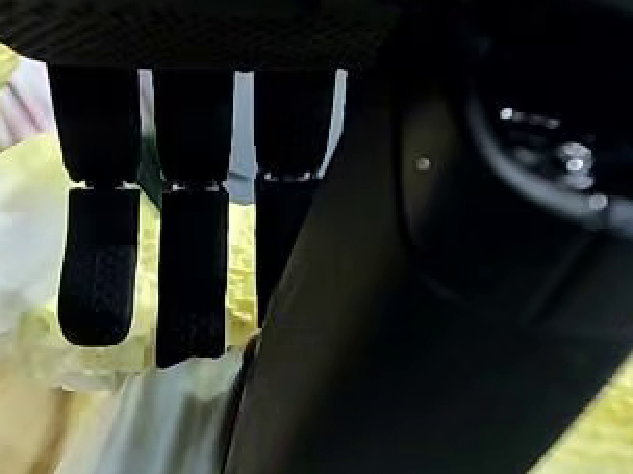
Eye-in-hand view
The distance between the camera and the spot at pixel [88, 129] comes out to 14 cm.
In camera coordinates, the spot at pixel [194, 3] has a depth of 6 cm.
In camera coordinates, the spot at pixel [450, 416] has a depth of 6 cm.
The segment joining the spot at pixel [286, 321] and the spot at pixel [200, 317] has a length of 8 cm.
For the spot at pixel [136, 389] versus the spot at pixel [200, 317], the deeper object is the spot at pixel [200, 317].
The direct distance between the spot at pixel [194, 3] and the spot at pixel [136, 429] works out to 8 cm.
